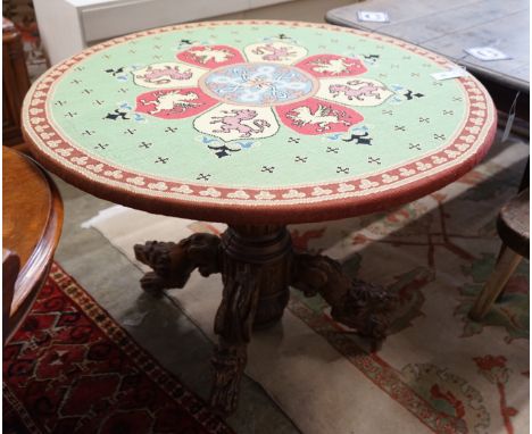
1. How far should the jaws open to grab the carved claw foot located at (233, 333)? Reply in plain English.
0.09m, roughly.
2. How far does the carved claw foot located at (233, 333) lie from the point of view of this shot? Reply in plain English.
About 2.08m.
